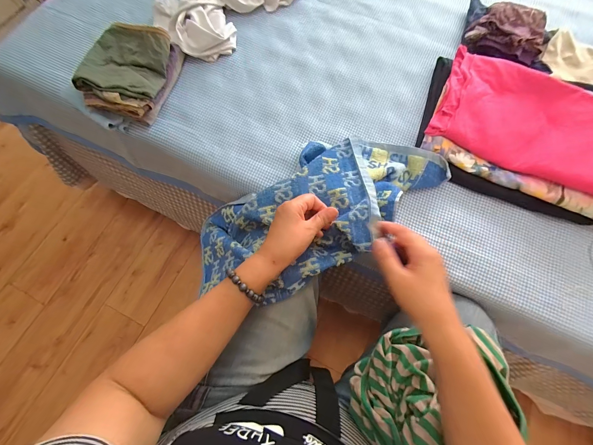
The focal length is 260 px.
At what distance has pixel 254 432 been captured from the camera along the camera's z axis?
0.811ft

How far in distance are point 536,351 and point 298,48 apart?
725mm

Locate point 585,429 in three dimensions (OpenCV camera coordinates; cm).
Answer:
(83.4, 59.6, 76.4)

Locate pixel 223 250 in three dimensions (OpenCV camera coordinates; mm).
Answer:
(-119, 46, 432)

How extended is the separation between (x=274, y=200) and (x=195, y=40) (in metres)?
0.352

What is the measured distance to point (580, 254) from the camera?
1.406 ft

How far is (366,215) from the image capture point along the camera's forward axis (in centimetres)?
38.0

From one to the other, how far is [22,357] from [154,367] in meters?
0.895

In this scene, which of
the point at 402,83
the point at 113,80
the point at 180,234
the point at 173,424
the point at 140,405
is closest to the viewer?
the point at 140,405

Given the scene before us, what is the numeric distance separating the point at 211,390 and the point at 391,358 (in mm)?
252

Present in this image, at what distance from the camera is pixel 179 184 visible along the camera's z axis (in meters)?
0.583

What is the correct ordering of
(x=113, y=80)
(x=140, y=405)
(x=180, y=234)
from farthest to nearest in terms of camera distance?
(x=180, y=234)
(x=113, y=80)
(x=140, y=405)

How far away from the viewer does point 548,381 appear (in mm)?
527

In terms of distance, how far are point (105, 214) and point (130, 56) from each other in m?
0.661

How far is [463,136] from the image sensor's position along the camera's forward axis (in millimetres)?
441

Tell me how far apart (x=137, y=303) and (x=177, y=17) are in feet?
2.583

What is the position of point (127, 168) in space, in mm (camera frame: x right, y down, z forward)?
(-379, -121, 594)

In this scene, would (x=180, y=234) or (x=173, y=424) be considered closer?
(x=173, y=424)

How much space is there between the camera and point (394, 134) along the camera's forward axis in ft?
1.616

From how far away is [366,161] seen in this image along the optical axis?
0.457 m

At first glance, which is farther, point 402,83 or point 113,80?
point 402,83

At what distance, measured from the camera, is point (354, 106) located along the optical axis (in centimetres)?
51.3

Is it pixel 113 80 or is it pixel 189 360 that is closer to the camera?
pixel 189 360
